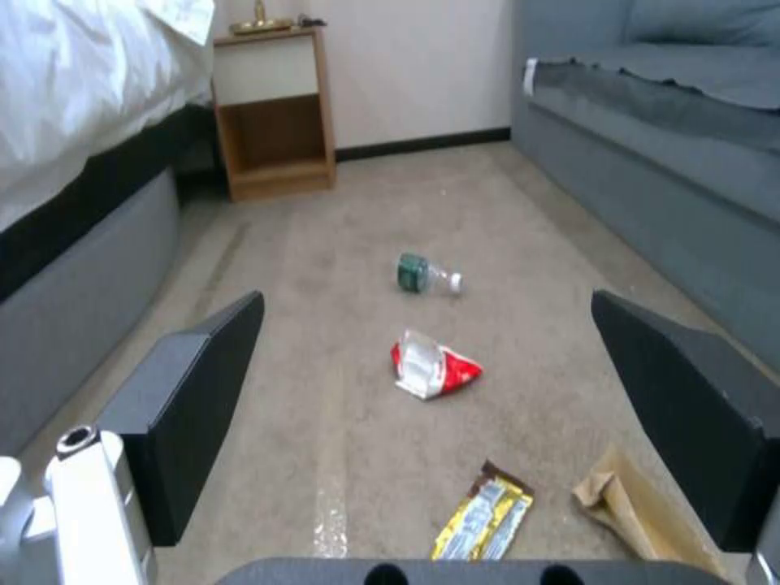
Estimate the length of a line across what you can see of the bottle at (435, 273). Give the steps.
Physical size ≈ 14.4 cm
Edge pixels: (397, 272), (460, 275)
Apparent size = √((460 − 397)² + (275 − 272)²) = 63 px
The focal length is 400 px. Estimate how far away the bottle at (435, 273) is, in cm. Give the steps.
Depth = focal length × physical size / apparent size = 400 × 14.4 / 63 = 91.4 cm
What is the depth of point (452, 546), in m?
0.47
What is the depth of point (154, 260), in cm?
103.9
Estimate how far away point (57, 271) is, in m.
0.72
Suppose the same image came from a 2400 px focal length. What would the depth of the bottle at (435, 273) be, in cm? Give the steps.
Depth = focal length × physical size / apparent size = 2400 × 14.4 / 63 = 548.6 cm
